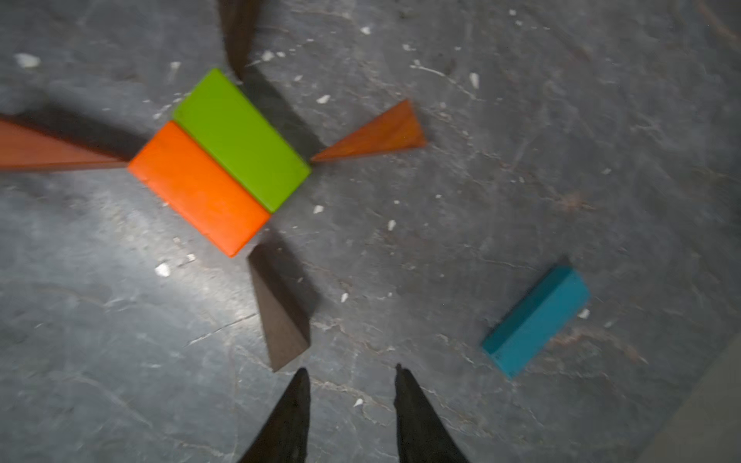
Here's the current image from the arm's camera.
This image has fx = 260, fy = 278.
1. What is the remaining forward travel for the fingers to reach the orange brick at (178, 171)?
56 mm
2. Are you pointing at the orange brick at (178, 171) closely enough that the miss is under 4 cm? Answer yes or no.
no
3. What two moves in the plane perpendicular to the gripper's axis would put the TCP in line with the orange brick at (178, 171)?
left by 83 mm; up by 58 mm
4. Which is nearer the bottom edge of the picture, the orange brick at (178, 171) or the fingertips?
the fingertips
